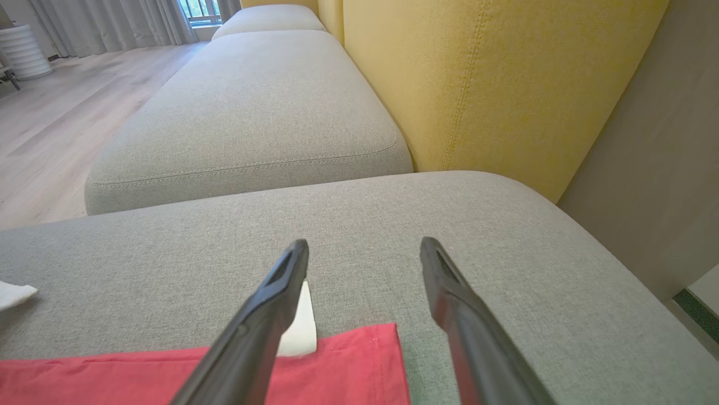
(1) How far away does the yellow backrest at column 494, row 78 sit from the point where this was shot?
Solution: The depth is 37.1cm.
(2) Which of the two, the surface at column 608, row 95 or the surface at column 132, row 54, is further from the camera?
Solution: The surface at column 132, row 54, by depth.
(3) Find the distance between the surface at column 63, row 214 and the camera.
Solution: Somewhere near 86.7cm.
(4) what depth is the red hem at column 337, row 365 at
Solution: The camera is 16.4cm from the red hem at column 337, row 365.
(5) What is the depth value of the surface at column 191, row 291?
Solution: It's 20.7cm away.
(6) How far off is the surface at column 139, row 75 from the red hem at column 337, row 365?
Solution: That's roughly 274.2cm.
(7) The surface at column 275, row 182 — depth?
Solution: It's 44.2cm away.
